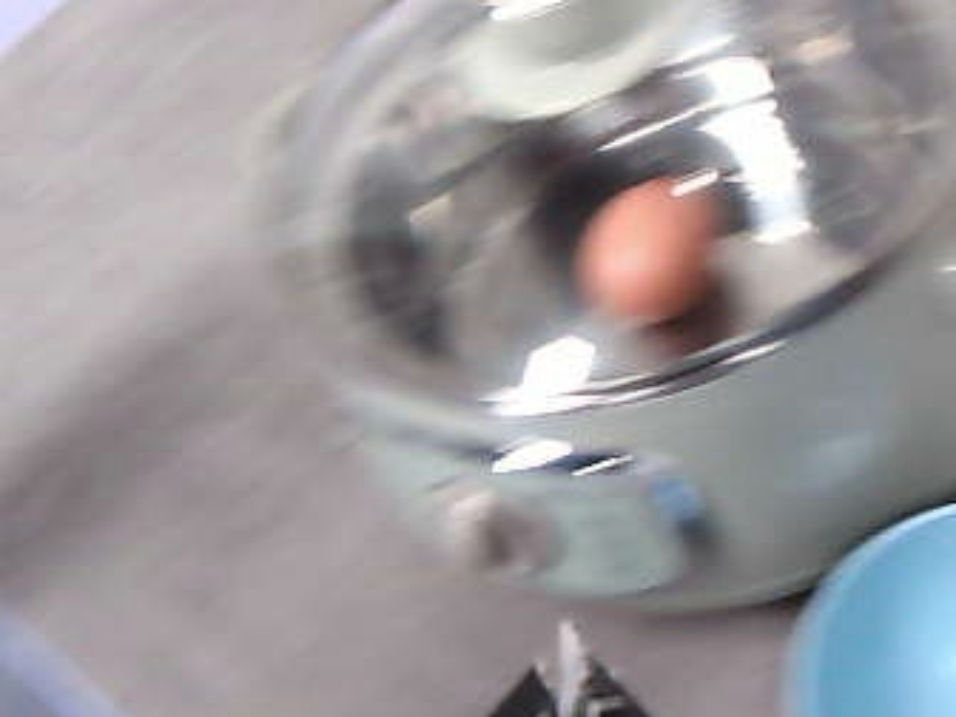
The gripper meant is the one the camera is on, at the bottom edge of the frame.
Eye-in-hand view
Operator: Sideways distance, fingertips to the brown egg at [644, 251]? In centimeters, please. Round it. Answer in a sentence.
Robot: Lining my fingers up with the brown egg at [644, 251] takes a sideways move of 3 cm to the right.
